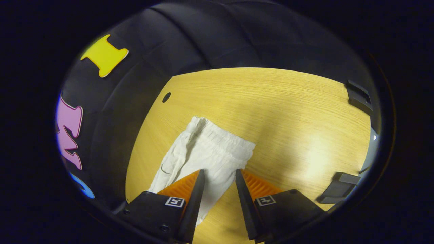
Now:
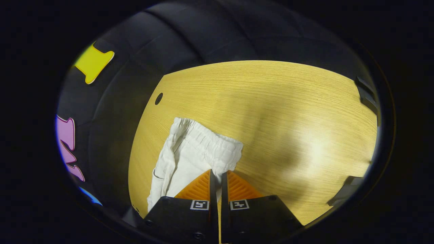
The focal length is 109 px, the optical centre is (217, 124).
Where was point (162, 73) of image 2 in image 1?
[171, 74]
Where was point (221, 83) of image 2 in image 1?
[226, 87]
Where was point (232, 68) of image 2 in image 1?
[237, 74]
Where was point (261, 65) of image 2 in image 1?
[262, 72]
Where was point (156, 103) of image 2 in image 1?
[163, 101]
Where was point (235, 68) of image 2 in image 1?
[240, 74]
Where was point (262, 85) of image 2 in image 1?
[262, 89]
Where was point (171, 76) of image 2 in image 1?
[179, 78]
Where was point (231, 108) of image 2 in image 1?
[234, 109]
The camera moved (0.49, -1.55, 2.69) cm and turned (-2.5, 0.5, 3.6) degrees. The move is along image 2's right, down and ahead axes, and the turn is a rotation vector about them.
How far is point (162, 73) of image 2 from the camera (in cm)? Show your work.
Match in image 1: (171, 74)
Lens distortion: too large to triangulate
Depth by eye ≈ 46.0 cm
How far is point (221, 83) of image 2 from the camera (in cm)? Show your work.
Match in image 1: (226, 87)
Lens distortion: too large to triangulate
Depth by eye ≈ 21.2 cm
